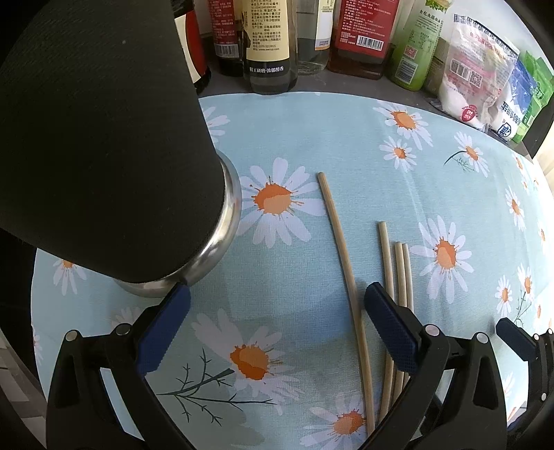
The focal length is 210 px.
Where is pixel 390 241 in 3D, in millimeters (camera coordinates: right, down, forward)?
(74, 10, 125)

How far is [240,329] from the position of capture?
0.106m

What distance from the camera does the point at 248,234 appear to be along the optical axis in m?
0.127

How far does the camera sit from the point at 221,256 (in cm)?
12.1

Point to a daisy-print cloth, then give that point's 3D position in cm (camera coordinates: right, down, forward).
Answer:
(312, 138), at (2.8, -6.7, 15.5)

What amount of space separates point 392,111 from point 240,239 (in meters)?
0.193

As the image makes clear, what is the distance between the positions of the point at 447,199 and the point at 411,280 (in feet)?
0.278

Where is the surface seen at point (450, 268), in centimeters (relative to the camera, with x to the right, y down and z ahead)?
(12.8, 3.2, 11.6)

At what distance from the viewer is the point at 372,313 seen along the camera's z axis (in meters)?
0.099

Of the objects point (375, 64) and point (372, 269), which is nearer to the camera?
point (372, 269)

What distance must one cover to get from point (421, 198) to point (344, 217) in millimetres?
71

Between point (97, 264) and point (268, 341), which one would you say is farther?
point (268, 341)

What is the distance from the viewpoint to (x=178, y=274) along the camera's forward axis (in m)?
0.109

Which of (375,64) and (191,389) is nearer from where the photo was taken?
(191,389)

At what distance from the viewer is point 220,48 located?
16.1 cm

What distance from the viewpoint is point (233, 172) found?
0.140 metres

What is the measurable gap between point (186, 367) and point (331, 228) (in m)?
0.123

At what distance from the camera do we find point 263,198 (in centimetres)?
13.6
